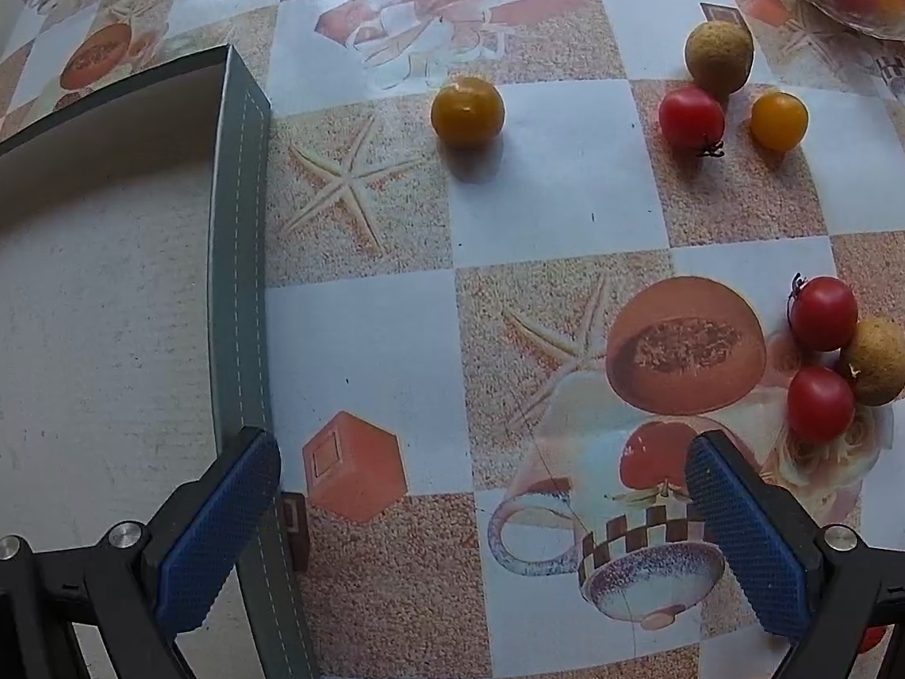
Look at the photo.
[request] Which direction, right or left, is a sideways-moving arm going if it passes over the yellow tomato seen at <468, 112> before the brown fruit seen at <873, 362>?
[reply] right
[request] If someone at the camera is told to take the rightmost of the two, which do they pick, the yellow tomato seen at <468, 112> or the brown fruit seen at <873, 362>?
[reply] the brown fruit
